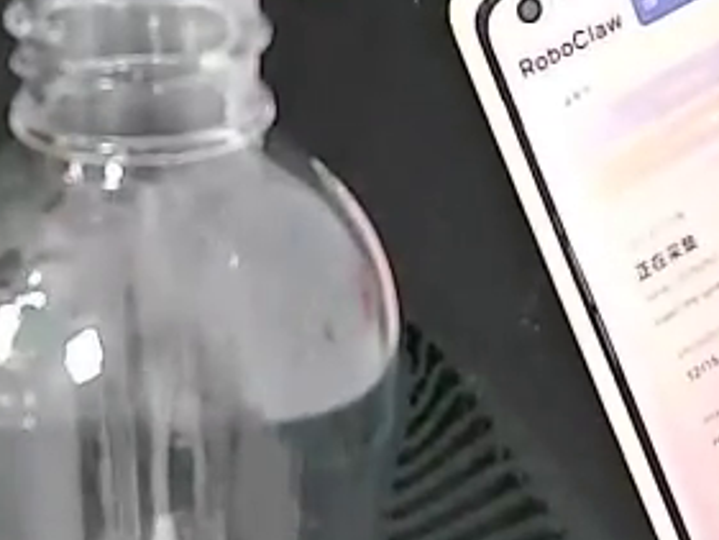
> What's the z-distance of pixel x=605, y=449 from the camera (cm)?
23.8 centimeters
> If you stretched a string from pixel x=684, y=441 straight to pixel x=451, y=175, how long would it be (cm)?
7.1 centimeters
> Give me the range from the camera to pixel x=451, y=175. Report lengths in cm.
21.9 centimeters
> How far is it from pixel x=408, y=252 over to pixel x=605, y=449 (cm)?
5.8 centimeters
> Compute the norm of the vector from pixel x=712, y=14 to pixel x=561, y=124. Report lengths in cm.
3.7 centimeters
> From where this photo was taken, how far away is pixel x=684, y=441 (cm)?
23.9 centimeters
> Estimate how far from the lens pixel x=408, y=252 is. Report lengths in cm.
21.8 centimeters
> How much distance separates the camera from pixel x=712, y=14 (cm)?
22.7 centimeters
